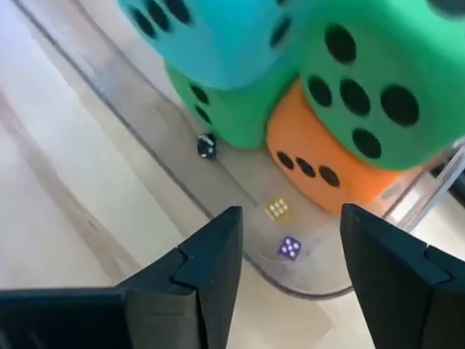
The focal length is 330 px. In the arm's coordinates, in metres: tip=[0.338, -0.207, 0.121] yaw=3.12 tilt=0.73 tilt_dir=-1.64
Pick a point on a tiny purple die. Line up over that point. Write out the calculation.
Tiny purple die: at (290, 249)
Going straight down, the gripper lands at: (271, 262)
Offset right in the image ≈ 0.013 m
Offset up in the image ≈ 0.009 m
Image right, in the arm's axes = (cos(yaw), sin(yaw)) = (cos(3.12), sin(3.12)) = (-1.000, 0.022)
Image up, in the arm's axes = (-sin(yaw), cos(yaw)) = (-0.022, -1.000)
Move = offset right · image right + offset up · image up = 0.013 · (-1.000, 0.022) + 0.009 · (-0.022, -1.000) = (-0.013, -0.009) m
Target = tip + move = (0.338, -0.207) + (-0.013, -0.009) = (0.325, -0.216) m
Length of the move = √((-0.013)² + (-0.009)²) = 0.016 m
Already lined up (within 0.02 m)? 0.016 < 0.02, so yes
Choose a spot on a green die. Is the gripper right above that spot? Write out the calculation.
Green die: at (424, 59)
Going straight down, the gripper lands at: (271, 262)
Offset right in the image ≈ 0.040 m
Offset up in the image ≈ 0.050 m
Image right, in the arm's axes = (cos(yaw), sin(yaw)) = (cos(3.12), sin(3.12)) = (-1.000, 0.022)
Image up, in the arm's axes = (-sin(yaw), cos(yaw)) = (-0.022, -1.000)
Move = offset right · image right + offset up · image up = 0.040 · (-1.000, 0.022) + 0.050 · (-0.022, -1.000) = (-0.041, -0.049) m
Target = tip + move = (0.338, -0.207) + (-0.041, -0.049) = (0.297, -0.256) m
Length of the move = √((-0.041)² + (-0.049)²) = 0.064 m
Lined up (within 0.02 m)? 0.064 ≥ 0.02, so no
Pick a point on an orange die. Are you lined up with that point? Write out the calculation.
Orange die: at (336, 180)
Going straight down, the gripper lands at: (271, 262)
Offset right in the image ≈ 0.033 m
Offset up in the image ≈ 0.041 m
Image right, in the arm's axes = (cos(yaw), sin(yaw)) = (cos(3.12), sin(3.12)) = (-1.000, 0.022)
Image up, in the arm's axes = (-sin(yaw), cos(yaw)) = (-0.022, -1.000)
Move = offset right · image right + offset up · image up = 0.033 · (-1.000, 0.022) + 0.041 · (-0.022, -1.000) = (-0.034, -0.040) m
Target = tip + move = (0.338, -0.207) + (-0.034, -0.040) = (0.304, -0.247) m
Length of the move = √((-0.034)² + (-0.040)²) = 0.052 m
Lined up (within 0.02 m)? 0.052 ≥ 0.02, so no
